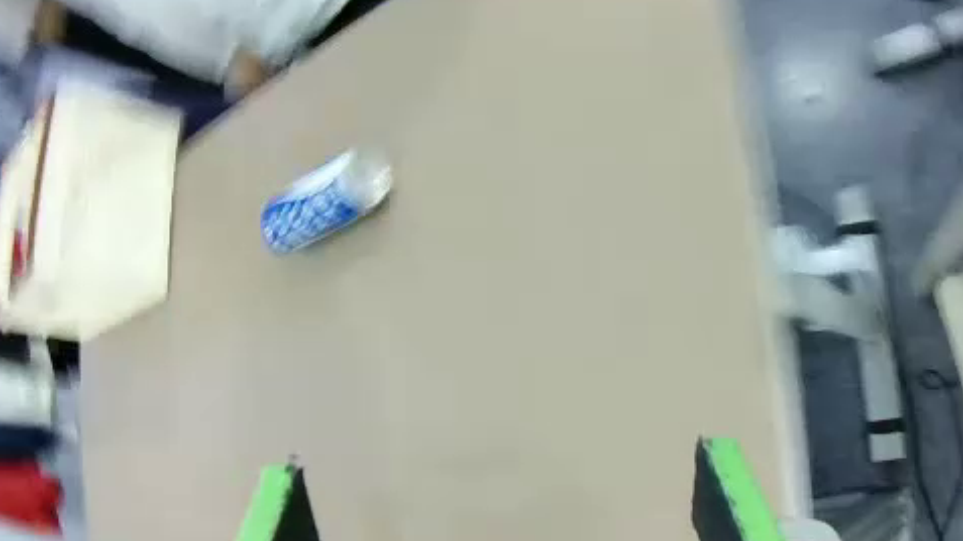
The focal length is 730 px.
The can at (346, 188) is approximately 5.7 cm in width.
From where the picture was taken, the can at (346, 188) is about 59.2 cm away.
